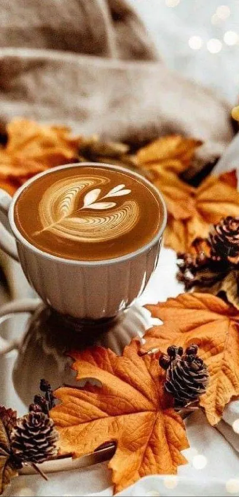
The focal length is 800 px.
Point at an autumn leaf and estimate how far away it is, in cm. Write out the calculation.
Pixel: (121, 415)
Edge pixels: (72, 355), (170, 473)
Size in the image = sqrt((170 - 72)**2 + (473 - 355)**2) = 153 px
True size ~ 8.8 cm
Depth = focal length * true size / size in the image = 800 * 8.8 / 153 = 46.0 cm
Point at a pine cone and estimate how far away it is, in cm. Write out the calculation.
Pixel: (184, 375)
Edge pixels: (178, 348), (190, 401)
Size in the image = sqrt((190 - 178)**2 + (401 - 348)**2) = 54 px
True size ~ 3.2 cm
Depth = focal length * true size / size in the image = 800 * 3.2 / 54 = 47.4 cm
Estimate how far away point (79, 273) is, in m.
0.455
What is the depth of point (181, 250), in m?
0.583
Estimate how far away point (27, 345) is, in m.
0.519
